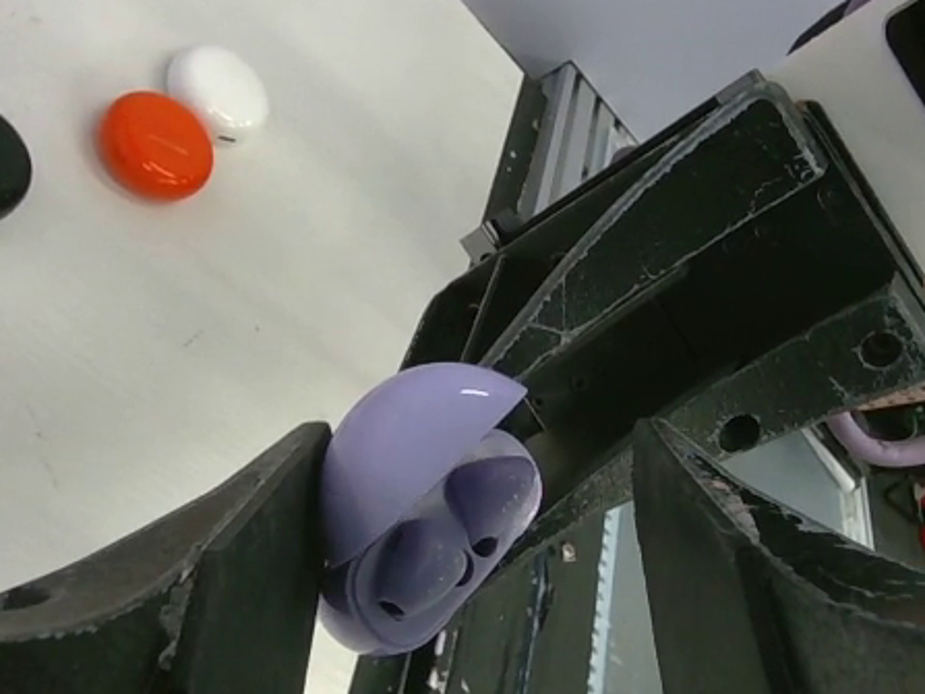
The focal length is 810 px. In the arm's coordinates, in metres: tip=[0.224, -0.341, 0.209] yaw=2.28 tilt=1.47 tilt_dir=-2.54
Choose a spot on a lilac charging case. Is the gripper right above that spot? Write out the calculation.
Lilac charging case: pixel (468, 504)
Going straight down, the gripper lands at: (480, 432)
Error right in the picture ≈ -0.001 m
Error up in the picture ≈ -0.014 m
Picture right, in the arm's axes = (cos(yaw), sin(yaw)) = (cos(2.28), sin(2.28)) = (-0.651, 0.759)
Picture up, in the arm's axes = (-sin(yaw), cos(yaw)) = (-0.759, -0.651)
Move = error right · picture right + error up · picture up = -0.001 · (-0.651, 0.759) + (-0.014) · (-0.759, -0.651) = (0.011, 0.008) m
Goal = tip + move = (0.224, -0.341) + (0.011, 0.008) = (0.235, -0.333) m
Length of the move = √(0.011² + 0.008²) = 0.014 m
Lined up (within 0.02 m)? 0.014 < 0.02, so yes
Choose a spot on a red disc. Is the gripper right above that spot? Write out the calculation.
Red disc: pixel (156, 143)
Going straight down, the gripper lands at: (480, 432)
Error right in the picture ≈ -0.016 m
Error up in the picture ≈ 0.182 m
Picture right, in the arm's axes = (cos(yaw), sin(yaw)) = (cos(2.28), sin(2.28)) = (-0.651, 0.759)
Picture up, in the arm's axes = (-sin(yaw), cos(yaw)) = (-0.759, -0.651)
Move = error right · picture right + error up · picture up = -0.016 · (-0.651, 0.759) + 0.182 · (-0.759, -0.651) = (-0.128, -0.131) m
Goal = tip + move = (0.224, -0.341) + (-0.128, -0.131) = (0.096, -0.472) m
Length of the move = √((-0.128)² + (-0.131)²) = 0.183 m
Lined up (within 0.02 m)? 0.183 ≥ 0.02, so no
